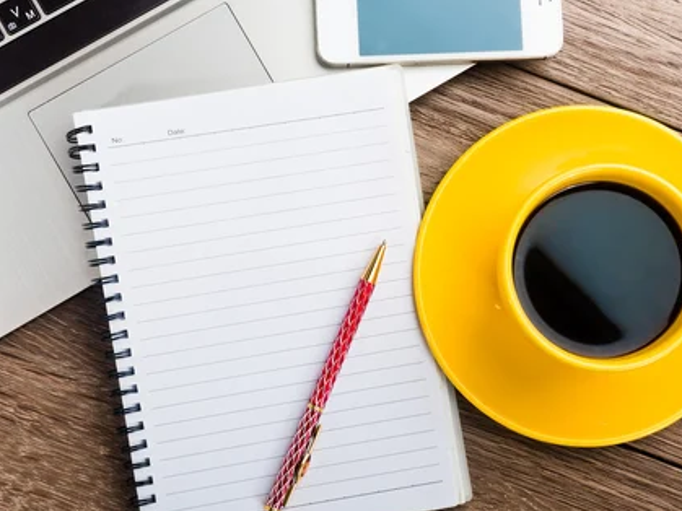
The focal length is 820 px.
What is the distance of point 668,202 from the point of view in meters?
0.44

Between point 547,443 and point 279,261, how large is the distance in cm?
22

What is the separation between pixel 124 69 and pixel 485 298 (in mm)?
275

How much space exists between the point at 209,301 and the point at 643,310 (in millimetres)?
271

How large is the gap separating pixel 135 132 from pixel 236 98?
7 centimetres

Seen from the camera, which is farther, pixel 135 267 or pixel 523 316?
pixel 135 267

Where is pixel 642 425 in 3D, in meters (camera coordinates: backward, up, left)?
(-0.52, -0.11, -0.19)

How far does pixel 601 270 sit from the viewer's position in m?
0.48

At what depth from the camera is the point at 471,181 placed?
52cm

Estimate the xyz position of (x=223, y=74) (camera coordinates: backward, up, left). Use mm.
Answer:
(-545, 119, 77)

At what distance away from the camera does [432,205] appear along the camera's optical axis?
1.73ft

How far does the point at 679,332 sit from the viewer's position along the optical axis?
43cm

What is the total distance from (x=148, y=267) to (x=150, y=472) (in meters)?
0.13

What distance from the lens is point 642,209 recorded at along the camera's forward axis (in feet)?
1.55

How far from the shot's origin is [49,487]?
0.57 metres

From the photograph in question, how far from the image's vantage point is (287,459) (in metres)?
0.53

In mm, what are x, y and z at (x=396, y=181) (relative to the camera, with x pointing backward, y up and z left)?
(-535, 48, -36)

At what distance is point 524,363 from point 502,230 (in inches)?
3.3

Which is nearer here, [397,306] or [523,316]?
[523,316]

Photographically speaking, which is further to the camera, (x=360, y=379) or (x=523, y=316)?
(x=360, y=379)

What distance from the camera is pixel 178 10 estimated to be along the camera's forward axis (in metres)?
0.54
